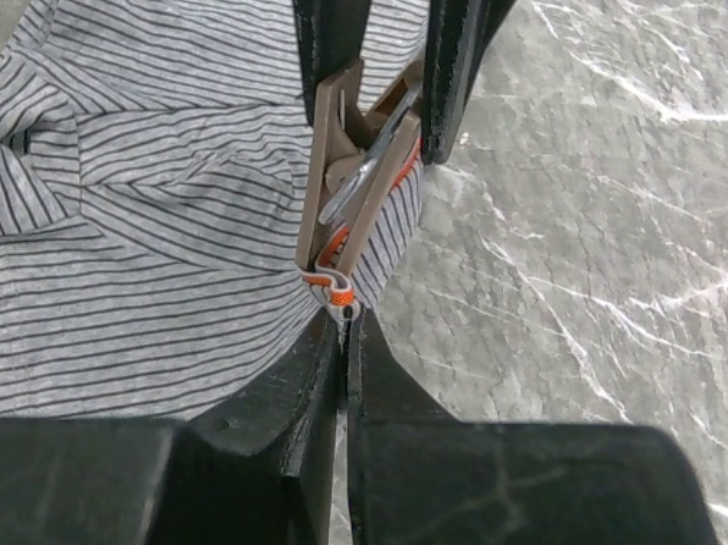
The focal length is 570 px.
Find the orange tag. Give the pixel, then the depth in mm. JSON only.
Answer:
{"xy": [336, 286], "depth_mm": 146}

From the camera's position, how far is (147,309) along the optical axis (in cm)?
25.9

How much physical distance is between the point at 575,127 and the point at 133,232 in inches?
10.22

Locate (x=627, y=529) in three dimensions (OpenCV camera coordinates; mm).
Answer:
(14, 14, 30)

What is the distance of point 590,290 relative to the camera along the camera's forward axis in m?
0.311

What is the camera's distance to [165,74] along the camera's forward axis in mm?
296

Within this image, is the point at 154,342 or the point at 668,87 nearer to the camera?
the point at 154,342

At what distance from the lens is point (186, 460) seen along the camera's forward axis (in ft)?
0.123

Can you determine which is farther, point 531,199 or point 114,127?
point 531,199

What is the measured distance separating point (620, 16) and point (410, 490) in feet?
1.409

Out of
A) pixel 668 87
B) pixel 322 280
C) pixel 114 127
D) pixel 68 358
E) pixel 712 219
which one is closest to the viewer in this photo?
pixel 322 280

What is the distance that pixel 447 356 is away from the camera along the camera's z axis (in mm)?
284

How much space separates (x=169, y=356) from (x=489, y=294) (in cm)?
16.1

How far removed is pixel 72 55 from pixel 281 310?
0.567 ft

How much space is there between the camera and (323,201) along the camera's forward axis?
13.9 cm

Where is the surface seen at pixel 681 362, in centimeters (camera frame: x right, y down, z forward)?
(17.4, 4.9, 31.1)

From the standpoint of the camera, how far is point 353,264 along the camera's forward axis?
0.147m

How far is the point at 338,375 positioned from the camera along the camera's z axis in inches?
4.48
